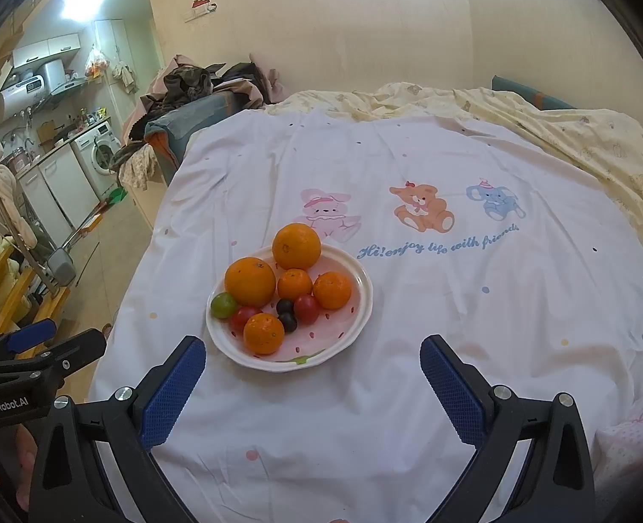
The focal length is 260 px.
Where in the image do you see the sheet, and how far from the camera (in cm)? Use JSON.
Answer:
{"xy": [450, 278], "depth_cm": 31.1}

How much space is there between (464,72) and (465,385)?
1988 millimetres

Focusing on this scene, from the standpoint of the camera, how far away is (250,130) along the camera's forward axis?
0.70 meters

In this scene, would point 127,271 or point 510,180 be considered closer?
point 510,180

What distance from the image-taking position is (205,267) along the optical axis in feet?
1.18

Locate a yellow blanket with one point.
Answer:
(578, 133)

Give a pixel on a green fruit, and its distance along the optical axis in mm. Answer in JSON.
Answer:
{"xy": [224, 304], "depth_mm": 284}

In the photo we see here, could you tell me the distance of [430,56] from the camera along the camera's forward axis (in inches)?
47.60

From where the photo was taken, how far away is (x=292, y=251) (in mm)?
319

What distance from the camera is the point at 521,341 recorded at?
0.22 metres

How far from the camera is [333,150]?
2.015 ft

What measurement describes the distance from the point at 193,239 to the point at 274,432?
32.5 centimetres

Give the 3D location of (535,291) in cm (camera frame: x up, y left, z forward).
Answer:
(-3.9, -28.2, 25.9)

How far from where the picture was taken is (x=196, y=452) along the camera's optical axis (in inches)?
6.94

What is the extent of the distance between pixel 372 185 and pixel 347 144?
0.22 metres

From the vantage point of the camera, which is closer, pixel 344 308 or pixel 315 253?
pixel 344 308

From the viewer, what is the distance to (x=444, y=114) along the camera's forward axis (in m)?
0.79

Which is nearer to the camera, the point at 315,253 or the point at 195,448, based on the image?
the point at 195,448

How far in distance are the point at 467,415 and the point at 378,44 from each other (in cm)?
184.0

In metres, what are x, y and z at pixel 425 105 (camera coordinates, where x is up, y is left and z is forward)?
(0.657, -0.444, 0.908)
